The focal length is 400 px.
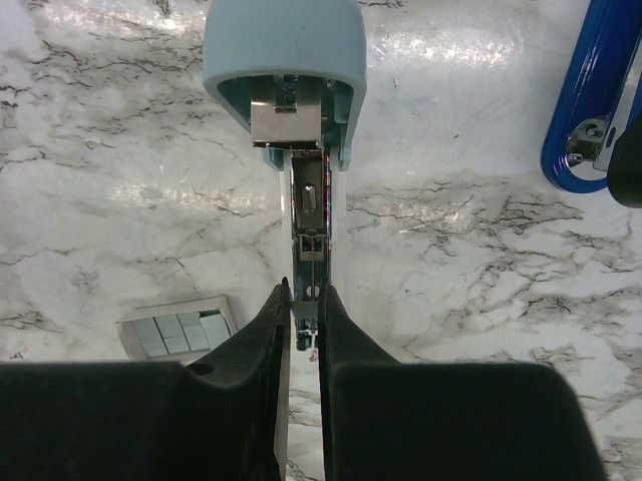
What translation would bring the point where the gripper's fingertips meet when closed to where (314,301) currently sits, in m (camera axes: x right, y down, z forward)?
(0.002, 0.005, 0.019)

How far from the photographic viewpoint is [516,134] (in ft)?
0.569

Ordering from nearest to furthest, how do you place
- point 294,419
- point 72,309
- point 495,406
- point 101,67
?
point 495,406 < point 101,67 < point 72,309 < point 294,419

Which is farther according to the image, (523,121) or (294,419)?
(294,419)

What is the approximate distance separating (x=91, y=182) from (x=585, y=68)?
0.222m

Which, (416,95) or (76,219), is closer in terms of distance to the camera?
(416,95)

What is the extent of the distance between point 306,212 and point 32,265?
0.521ft

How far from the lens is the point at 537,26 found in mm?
157

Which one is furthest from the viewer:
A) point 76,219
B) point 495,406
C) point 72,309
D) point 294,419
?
point 294,419

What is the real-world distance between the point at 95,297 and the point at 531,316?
23.4 centimetres

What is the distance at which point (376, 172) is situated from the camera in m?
0.181

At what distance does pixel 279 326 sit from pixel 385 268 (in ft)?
0.348

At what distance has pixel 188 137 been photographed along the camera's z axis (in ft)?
0.580

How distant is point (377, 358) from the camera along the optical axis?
0.265ft

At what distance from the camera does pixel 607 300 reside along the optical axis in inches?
8.05

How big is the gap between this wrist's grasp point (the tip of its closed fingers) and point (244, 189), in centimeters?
6.6

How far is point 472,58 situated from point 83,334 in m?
0.243

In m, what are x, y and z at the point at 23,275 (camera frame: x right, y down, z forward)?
(-0.159, 0.017, 0.206)

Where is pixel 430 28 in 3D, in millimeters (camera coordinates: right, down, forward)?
(43, -87, 158)

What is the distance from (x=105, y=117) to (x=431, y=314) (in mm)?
185

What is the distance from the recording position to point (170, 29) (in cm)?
16.0

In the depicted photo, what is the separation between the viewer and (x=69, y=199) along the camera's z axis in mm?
189

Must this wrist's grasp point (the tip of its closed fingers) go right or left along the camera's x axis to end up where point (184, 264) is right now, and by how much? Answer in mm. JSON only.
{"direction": "left", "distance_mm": 66}

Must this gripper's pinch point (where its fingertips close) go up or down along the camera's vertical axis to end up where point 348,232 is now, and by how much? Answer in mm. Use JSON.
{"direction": "up", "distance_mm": 24}

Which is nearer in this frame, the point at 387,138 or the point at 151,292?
the point at 387,138

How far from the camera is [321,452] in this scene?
9.92 inches

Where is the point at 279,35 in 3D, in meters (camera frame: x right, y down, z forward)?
(-0.007, -0.034, 0.065)
